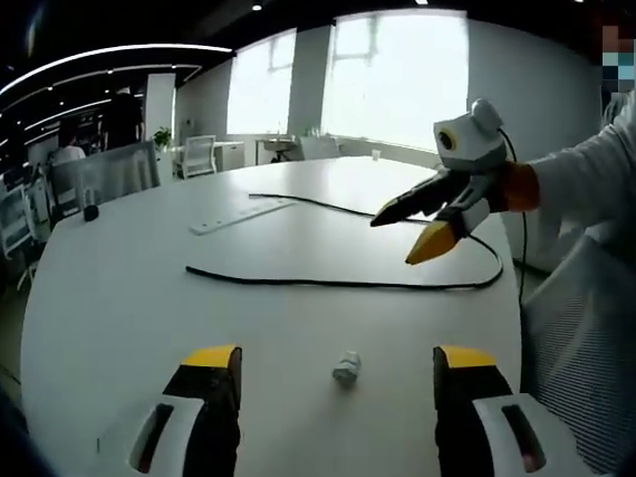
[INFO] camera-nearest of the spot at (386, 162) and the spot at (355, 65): The spot at (386, 162).
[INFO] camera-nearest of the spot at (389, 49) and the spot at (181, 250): The spot at (181, 250).
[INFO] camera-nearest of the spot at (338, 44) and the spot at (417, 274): The spot at (417, 274).
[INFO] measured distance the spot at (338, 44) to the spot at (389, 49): 0.8 metres.
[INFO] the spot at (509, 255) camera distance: 0.4 metres.
